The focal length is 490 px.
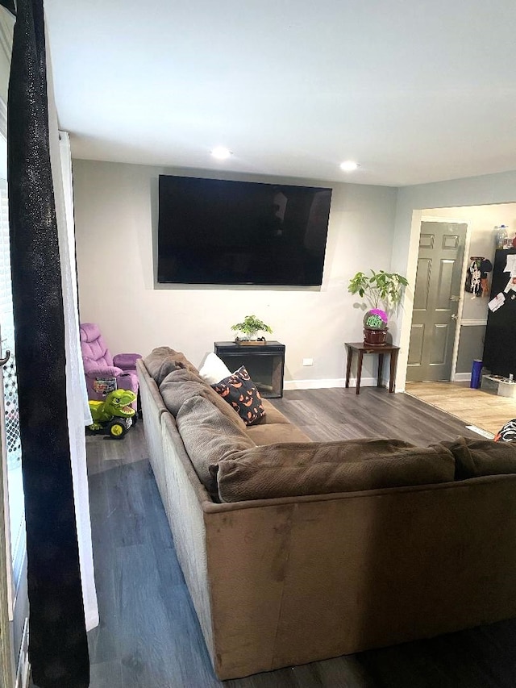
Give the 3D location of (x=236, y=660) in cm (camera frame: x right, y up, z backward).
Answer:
(-8, -117, -180)

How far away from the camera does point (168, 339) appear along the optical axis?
535 cm

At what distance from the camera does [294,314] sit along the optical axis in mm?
5738

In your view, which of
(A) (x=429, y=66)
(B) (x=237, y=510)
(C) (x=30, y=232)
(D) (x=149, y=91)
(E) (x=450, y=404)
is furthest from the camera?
(E) (x=450, y=404)

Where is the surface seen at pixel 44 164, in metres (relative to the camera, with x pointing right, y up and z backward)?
(-0.53, 0.45, -1.22)

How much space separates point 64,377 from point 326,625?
138cm

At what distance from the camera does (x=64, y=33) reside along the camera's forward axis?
184 centimetres

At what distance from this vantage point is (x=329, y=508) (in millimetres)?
1715

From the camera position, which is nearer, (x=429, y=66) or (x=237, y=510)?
(x=237, y=510)

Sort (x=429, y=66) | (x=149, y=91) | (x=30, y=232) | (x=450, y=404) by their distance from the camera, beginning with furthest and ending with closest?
(x=450, y=404) → (x=149, y=91) → (x=429, y=66) → (x=30, y=232)

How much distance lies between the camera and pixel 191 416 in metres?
2.33

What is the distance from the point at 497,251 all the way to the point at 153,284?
4304 mm

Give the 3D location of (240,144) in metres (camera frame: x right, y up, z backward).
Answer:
(-0.13, 1.54, -3.75)

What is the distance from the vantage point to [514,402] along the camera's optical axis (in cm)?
564

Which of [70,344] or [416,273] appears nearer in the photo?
[70,344]

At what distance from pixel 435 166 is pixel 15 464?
3919 mm

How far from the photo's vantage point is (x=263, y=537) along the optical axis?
166cm

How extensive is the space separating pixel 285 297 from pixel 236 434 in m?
3.66

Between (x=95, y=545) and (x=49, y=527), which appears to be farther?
(x=95, y=545)

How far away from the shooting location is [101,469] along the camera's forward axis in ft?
11.6

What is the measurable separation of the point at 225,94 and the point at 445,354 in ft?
16.5

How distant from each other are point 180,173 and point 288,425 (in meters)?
3.05

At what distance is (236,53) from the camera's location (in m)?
1.97
